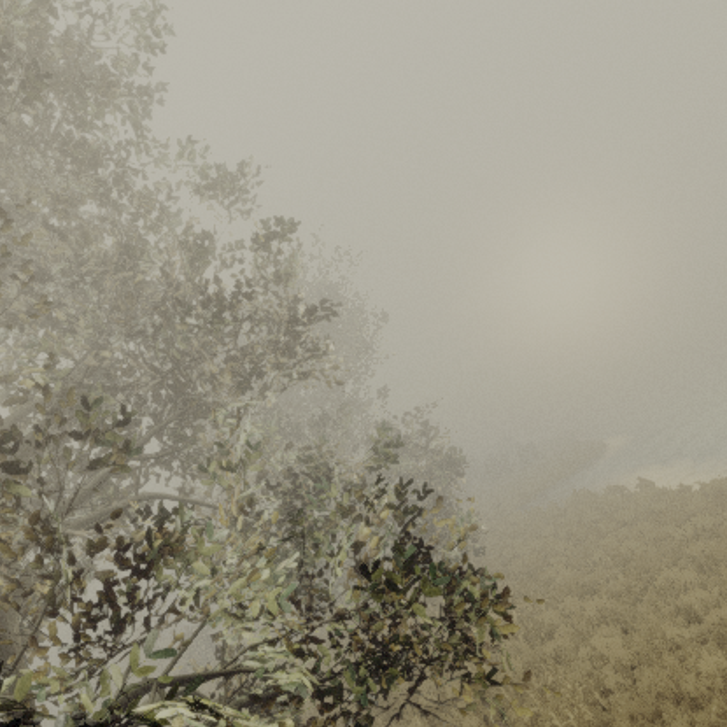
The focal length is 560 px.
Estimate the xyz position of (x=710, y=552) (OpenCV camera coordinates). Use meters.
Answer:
(7.27, 3.99, 12.79)

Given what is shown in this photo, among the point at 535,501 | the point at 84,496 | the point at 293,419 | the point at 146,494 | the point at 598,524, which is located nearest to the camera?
the point at 84,496

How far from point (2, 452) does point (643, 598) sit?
12898mm

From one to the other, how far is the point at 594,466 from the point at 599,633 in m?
25.1

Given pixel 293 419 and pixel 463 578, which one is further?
pixel 293 419

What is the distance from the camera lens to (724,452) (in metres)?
23.4

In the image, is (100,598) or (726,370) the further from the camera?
(726,370)

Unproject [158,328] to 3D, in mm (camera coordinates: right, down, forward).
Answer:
(-3319, -572, 8697)

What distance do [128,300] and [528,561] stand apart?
15754 millimetres

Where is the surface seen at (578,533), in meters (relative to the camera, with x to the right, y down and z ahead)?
(7.19, 5.74, 20.03)

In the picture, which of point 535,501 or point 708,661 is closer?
point 708,661

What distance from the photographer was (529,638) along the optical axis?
13.5m

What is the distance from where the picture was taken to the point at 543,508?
3000 centimetres

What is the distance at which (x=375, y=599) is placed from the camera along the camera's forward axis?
18.2 ft

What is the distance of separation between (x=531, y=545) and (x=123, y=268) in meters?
17.5

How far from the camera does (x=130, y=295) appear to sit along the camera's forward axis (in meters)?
8.60

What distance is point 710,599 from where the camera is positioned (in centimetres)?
1091

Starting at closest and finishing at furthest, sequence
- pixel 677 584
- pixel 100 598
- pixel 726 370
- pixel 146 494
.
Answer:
pixel 100 598 < pixel 146 494 < pixel 677 584 < pixel 726 370

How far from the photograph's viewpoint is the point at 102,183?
8881 mm

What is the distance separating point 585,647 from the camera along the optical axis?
38.9 ft

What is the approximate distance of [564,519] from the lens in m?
23.1

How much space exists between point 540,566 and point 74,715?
17.6m
